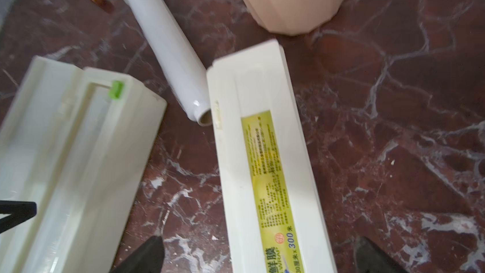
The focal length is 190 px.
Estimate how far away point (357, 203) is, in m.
0.235
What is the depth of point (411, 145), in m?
0.235
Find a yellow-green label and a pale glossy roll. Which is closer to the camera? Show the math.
Yellow-green label: at (270, 187), depth ≈ 17.3 cm
Pale glossy roll: at (166, 46), depth ≈ 29.2 cm
Depths: 17.3 < 29.2
Closer: yellow-green label
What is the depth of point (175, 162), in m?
0.300
